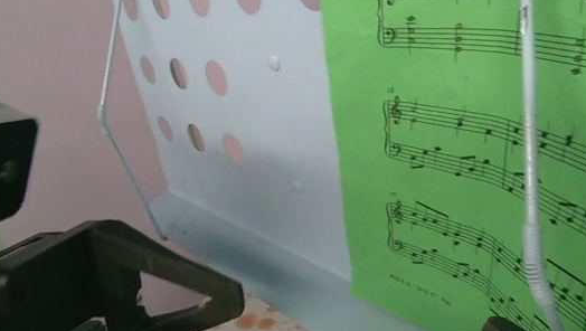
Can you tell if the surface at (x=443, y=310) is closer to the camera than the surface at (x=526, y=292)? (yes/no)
no
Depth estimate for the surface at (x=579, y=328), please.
5.2 inches
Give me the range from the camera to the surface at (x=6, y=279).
6.9 inches
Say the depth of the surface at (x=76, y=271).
8.5 inches
